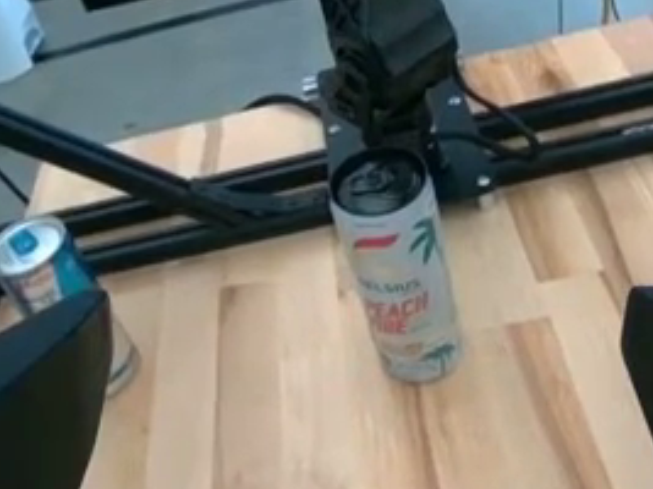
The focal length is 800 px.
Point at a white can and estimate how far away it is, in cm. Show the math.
Pixel: (399, 287)
Endpoints: (351, 273), (443, 257)
Size in pixels = √((443 - 351)² + (273 - 257)²) = 93 px
Physical size ≈ 5.2 cm
Depth = focal length · physical size / size in pixels = 800 · 5.2 / 93 = 44.7 cm
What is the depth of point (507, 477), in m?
0.45
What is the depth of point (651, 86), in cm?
63.7
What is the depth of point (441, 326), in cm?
47.8
